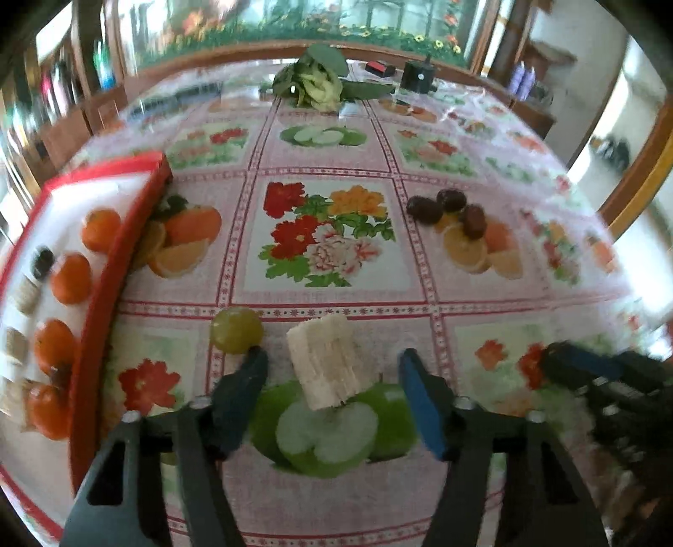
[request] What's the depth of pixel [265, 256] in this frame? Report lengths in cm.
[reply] Around 15.0 centimeters
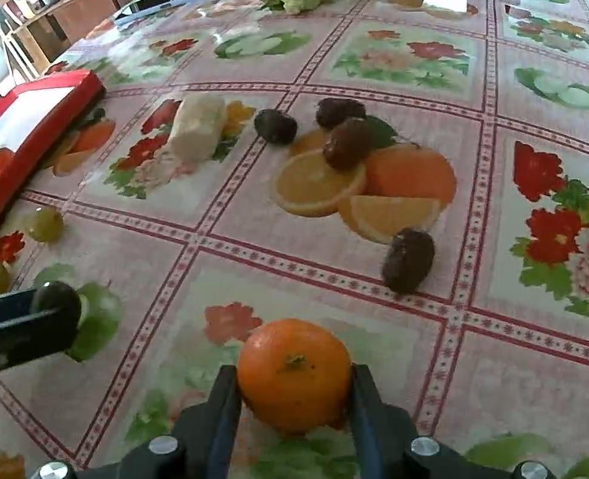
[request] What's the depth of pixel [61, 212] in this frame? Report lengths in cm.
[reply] Around 21.3 centimeters
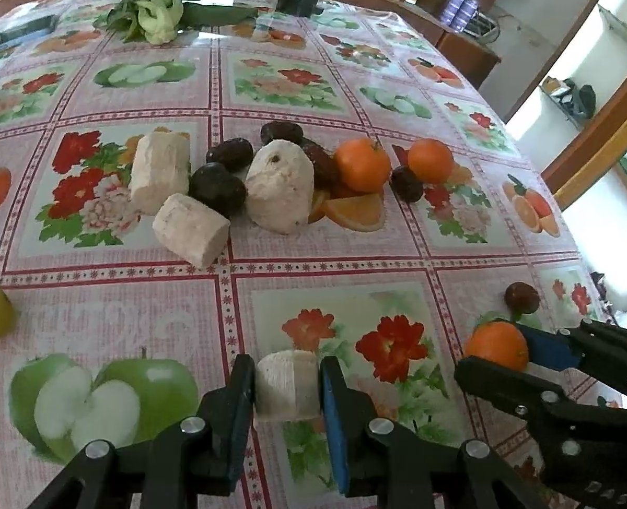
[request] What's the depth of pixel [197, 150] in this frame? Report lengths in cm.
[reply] Around 17.6 centimeters
